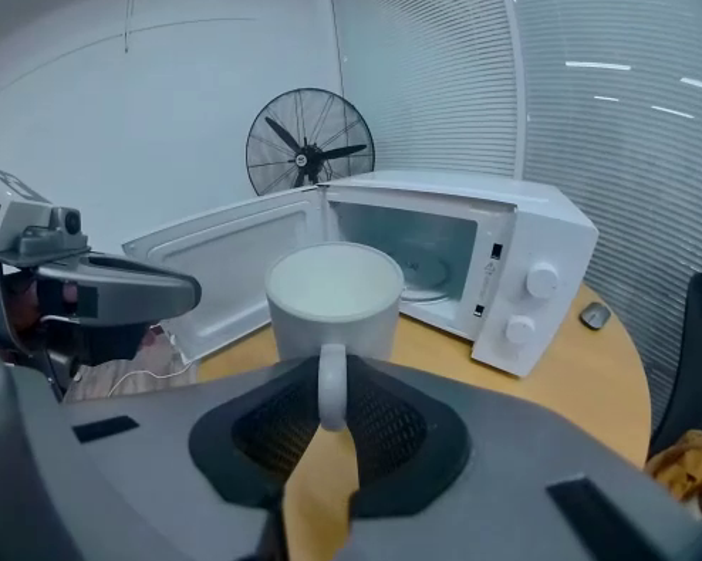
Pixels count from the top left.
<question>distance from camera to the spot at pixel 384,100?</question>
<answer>about 91cm</answer>
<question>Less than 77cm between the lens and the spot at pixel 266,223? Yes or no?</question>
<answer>yes</answer>
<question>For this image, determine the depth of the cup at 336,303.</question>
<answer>about 11cm</answer>
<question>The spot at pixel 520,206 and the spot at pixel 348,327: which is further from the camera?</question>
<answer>the spot at pixel 520,206</answer>
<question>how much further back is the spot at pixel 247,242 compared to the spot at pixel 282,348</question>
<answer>about 22cm</answer>
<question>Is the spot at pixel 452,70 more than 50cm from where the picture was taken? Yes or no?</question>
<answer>yes</answer>
